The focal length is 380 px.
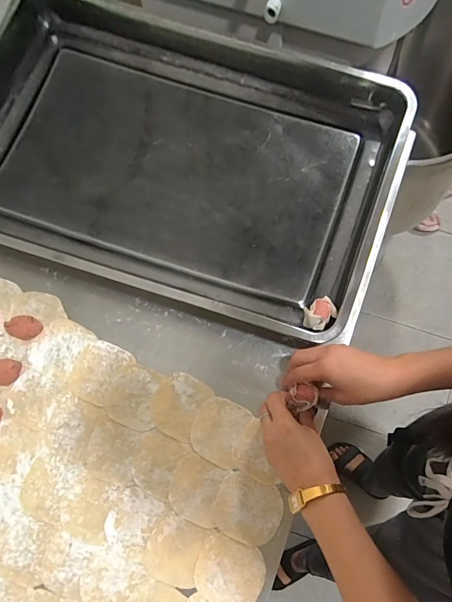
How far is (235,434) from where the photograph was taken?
1.459ft

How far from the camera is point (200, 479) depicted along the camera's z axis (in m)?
0.427

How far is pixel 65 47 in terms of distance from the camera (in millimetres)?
722

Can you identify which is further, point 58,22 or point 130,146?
point 58,22

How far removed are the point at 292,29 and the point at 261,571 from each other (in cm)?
85.6

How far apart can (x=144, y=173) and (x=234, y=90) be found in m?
0.185

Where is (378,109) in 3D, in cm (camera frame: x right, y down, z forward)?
(22.3, -25.3, 60.2)

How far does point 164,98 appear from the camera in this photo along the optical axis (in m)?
0.667

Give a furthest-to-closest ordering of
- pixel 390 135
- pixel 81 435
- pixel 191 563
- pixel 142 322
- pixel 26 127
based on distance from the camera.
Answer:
pixel 26 127
pixel 390 135
pixel 142 322
pixel 81 435
pixel 191 563

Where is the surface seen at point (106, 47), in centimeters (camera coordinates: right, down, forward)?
(-16.9, -35.8, 72.3)

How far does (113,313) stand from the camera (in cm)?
53.6

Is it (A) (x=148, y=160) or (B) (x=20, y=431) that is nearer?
(B) (x=20, y=431)

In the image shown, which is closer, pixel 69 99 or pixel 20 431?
pixel 20 431

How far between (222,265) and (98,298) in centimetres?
17.3

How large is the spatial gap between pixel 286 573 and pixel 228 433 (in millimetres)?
809

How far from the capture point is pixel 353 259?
521 millimetres

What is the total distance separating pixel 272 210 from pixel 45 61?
1.354 ft

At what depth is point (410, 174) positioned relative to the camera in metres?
0.846

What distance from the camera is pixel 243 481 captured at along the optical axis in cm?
41.7

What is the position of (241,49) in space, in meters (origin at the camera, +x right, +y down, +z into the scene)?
(0.031, -0.333, 0.649)

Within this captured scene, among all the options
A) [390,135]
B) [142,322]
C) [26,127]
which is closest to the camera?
[142,322]

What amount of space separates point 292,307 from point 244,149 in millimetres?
251

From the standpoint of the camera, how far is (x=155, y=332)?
51.8cm
